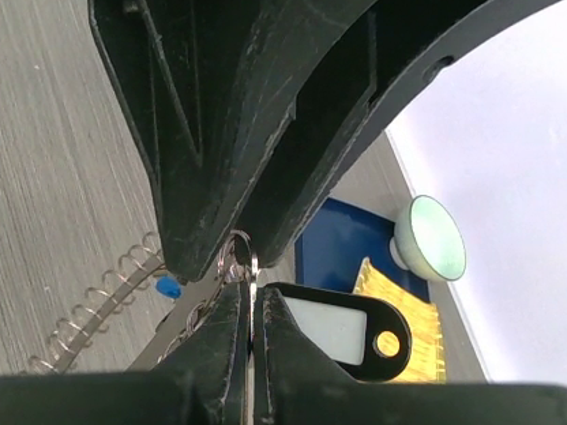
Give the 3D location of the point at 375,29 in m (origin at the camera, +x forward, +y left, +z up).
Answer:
(0.123, -0.021, 0.042)

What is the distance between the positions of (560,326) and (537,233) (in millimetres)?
122

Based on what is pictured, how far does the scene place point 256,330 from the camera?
0.105 metres

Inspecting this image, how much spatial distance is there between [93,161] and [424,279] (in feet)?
1.433

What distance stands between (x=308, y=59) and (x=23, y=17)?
0.472 metres

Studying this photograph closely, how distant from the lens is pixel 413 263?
64.1cm

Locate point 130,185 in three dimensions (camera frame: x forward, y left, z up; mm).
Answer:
(486, 141, 24)

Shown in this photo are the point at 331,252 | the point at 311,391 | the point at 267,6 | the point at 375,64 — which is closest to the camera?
the point at 311,391

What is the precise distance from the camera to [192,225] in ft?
0.453

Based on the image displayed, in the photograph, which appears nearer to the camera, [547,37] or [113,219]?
[113,219]

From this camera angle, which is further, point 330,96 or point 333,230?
point 333,230

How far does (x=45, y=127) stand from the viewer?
455mm

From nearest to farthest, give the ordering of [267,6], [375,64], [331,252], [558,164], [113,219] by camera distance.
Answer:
[267,6] < [375,64] < [113,219] < [331,252] < [558,164]

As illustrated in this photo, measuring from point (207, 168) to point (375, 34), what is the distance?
0.050 metres

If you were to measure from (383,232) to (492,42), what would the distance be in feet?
0.930

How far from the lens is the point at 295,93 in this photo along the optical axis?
4.39 inches

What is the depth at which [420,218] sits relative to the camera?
68.2cm

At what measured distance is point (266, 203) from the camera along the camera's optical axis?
0.155 metres

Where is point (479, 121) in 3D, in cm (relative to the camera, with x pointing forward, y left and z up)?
(73.2, -26.3, 12.2)

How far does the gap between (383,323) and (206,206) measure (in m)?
0.053

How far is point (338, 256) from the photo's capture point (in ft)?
2.051

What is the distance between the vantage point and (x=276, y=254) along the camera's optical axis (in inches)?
6.23
